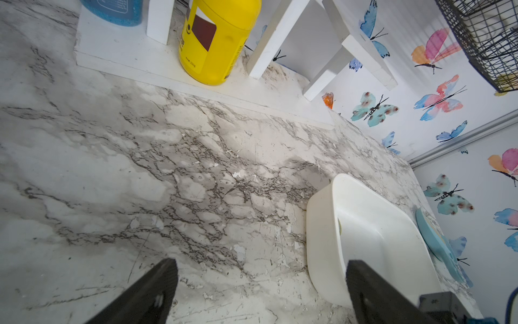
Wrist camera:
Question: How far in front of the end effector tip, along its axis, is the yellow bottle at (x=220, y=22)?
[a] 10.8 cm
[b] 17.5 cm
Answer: [b]

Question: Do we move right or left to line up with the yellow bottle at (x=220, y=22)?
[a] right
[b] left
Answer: [b]

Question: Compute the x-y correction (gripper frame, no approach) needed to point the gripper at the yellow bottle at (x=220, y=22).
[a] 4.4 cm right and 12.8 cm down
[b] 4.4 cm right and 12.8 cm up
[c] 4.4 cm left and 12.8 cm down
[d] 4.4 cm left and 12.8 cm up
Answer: [d]

